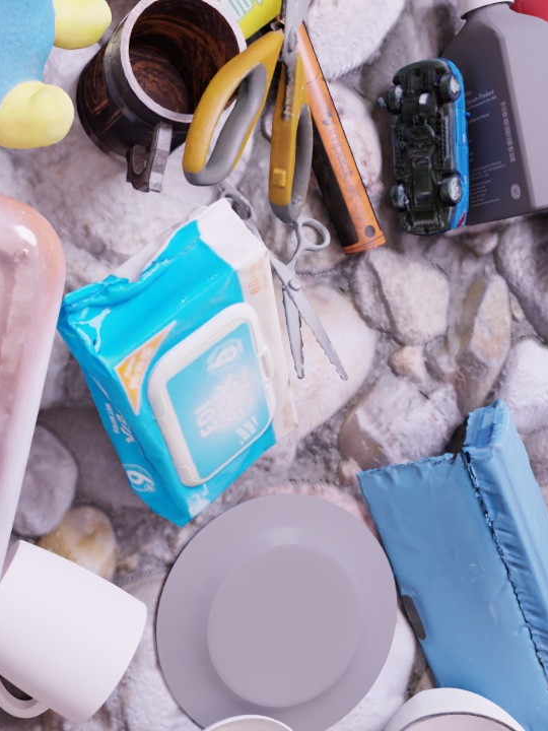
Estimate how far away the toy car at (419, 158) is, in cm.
65.3
